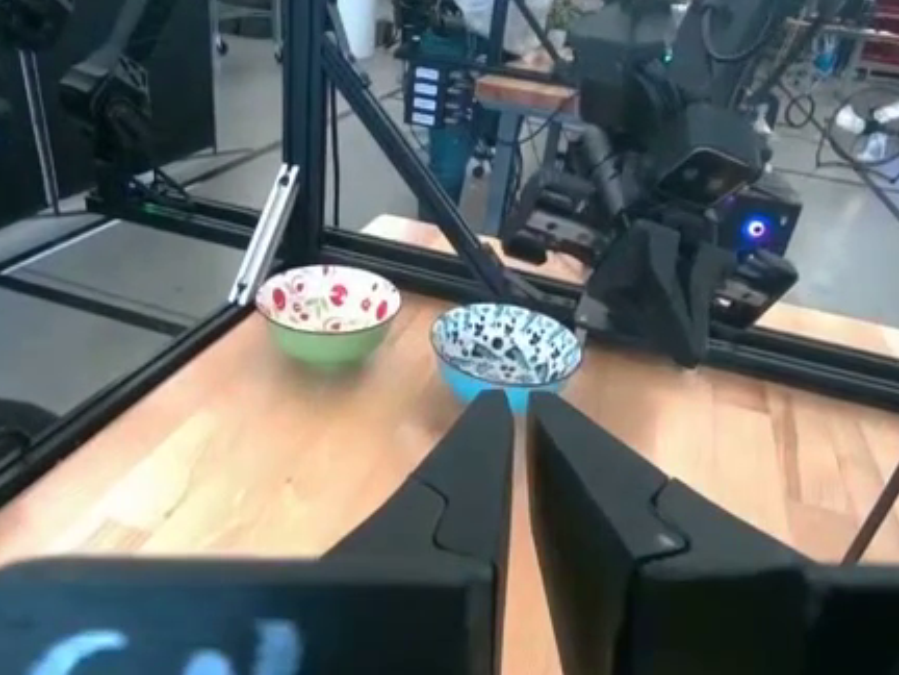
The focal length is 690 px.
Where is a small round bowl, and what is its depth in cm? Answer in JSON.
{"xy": [331, 305], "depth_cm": 68.6}
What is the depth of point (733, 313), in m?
0.451
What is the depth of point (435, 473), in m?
0.077
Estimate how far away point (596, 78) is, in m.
0.414
